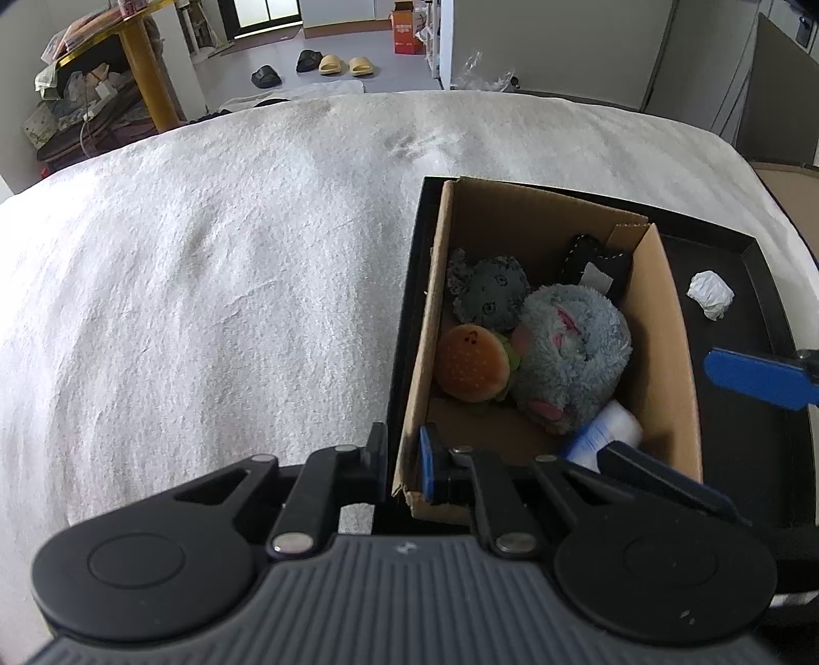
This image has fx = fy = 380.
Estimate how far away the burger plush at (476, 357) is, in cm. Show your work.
True size ≈ 4.3 cm
Edges: (459, 401), (488, 330)
Apparent size = √((488 − 459)² + (401 − 330)²) = 77 px
Depth = focal length × true size / apparent size = 380 × 4.3 / 77 = 21.2 cm
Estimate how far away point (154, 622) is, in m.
0.034
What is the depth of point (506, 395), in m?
0.226
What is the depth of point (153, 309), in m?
0.291
